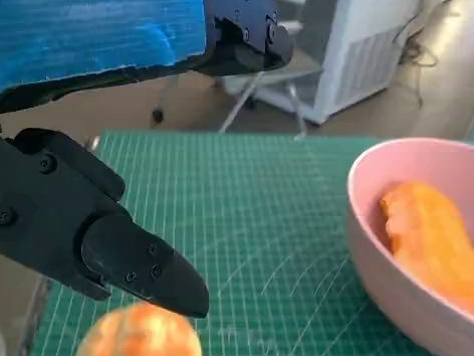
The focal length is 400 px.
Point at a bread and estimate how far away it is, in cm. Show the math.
Position in the image: (143, 331)
Endpoints: (89, 331), (194, 331)
Size in pixels = 194 - 89 = 105 px
Physical size: about 6.7 cm
Depth = focal length * physical size / size in pixels = 400 * 6.7 / 105 = 25.5 cm
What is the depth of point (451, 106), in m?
2.08
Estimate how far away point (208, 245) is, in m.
0.36
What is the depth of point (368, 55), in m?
1.88
